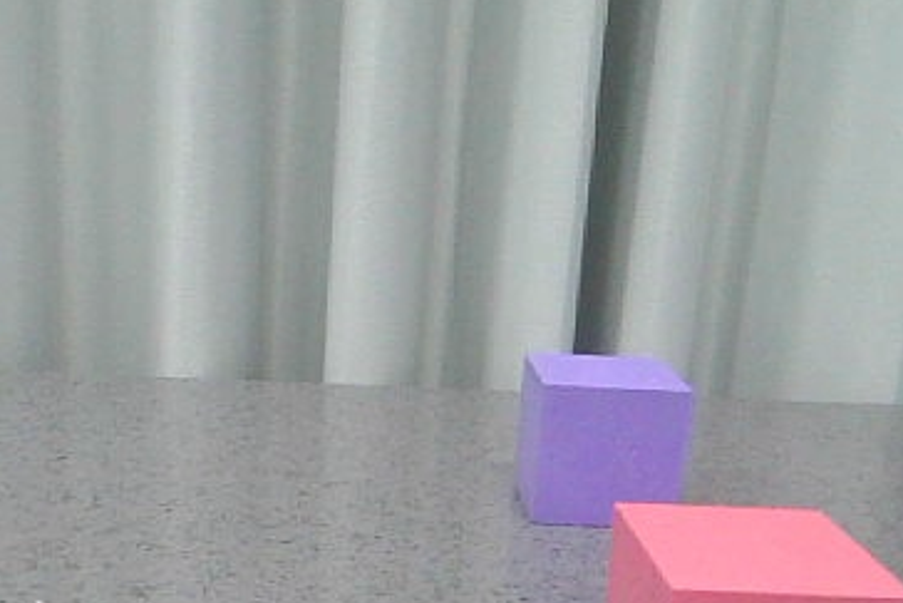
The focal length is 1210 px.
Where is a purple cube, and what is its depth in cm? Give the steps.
Position in the image: (606, 420)
Opposite edges: (519, 436), (687, 446)
Apparent size = √((687 − 519)² + (446 − 436)²) = 168 px
Physical size ≈ 7.0 cm
Depth = focal length × physical size / apparent size = 1210 × 7.0 / 168 = 50.4 cm
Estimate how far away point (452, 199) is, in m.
0.722
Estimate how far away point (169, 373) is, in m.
0.717
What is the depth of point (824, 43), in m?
0.707
